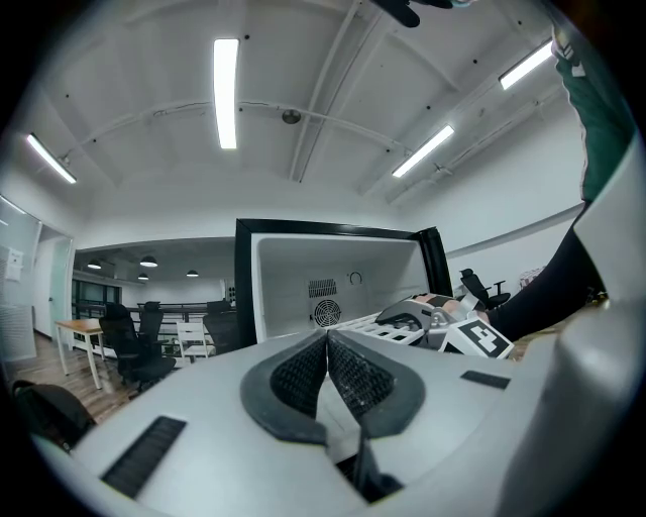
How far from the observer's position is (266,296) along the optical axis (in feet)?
1.190

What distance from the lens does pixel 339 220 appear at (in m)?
3.163

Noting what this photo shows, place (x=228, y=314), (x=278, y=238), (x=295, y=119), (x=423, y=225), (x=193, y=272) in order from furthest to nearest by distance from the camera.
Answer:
(x=423, y=225)
(x=193, y=272)
(x=228, y=314)
(x=295, y=119)
(x=278, y=238)

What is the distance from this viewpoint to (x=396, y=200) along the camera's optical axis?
366.6 centimetres

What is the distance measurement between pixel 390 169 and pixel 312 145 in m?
1.582

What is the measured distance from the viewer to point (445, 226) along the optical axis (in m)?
2.836

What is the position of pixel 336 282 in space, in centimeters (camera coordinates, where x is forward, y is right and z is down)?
(45.7, 3.9, 7.4)

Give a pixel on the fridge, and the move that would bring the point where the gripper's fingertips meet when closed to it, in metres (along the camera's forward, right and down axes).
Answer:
[333,272], offset (0.351, 0.022, -0.010)

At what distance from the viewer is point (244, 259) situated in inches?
7.13

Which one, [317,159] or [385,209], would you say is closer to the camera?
[317,159]

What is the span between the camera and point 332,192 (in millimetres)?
3210

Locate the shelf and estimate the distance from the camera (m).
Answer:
[374, 326], 0.243 m

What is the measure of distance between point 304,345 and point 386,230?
0.939 ft

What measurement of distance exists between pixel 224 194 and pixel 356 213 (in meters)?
2.730

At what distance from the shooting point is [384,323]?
0.246 m

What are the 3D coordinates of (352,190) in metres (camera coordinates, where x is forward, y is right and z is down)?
(3.445, 0.693, -1.621)

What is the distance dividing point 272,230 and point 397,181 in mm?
3891

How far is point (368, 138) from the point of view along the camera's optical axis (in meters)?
2.162

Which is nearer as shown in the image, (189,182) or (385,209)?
(189,182)
